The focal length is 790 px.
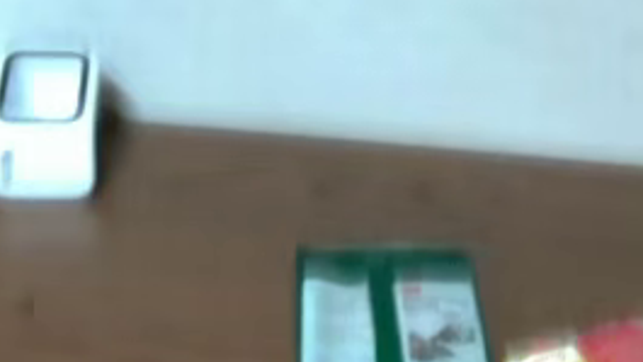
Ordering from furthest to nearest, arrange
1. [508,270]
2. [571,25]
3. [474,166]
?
[474,166], [571,25], [508,270]

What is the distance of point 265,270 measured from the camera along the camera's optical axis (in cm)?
62.2

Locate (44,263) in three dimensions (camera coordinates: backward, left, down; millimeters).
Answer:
(-610, 214, 64)

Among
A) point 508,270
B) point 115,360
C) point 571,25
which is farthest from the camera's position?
point 571,25

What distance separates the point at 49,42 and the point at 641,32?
0.554 metres

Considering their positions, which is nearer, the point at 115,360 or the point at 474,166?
the point at 115,360

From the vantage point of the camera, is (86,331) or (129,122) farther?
(129,122)

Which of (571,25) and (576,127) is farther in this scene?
(576,127)

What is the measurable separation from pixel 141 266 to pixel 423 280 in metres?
0.219

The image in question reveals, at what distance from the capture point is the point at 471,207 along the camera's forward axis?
2.358ft

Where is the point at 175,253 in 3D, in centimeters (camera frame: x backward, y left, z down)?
(-63.0, 11.6, 5.9)

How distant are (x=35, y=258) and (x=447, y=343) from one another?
322mm

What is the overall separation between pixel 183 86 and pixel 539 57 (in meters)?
0.342

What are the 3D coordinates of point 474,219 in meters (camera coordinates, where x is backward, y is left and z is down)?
(-0.701, -0.137, 0.035)

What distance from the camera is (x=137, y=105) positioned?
0.789 meters

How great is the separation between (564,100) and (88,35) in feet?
1.505

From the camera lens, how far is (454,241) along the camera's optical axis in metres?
0.674

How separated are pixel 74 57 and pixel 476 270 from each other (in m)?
0.396

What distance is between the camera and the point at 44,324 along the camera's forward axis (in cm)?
55.6

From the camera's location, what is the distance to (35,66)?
69.4 centimetres

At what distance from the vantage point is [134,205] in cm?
67.9

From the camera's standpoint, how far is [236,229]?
2.178 feet

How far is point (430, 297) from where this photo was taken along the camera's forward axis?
58.6 cm
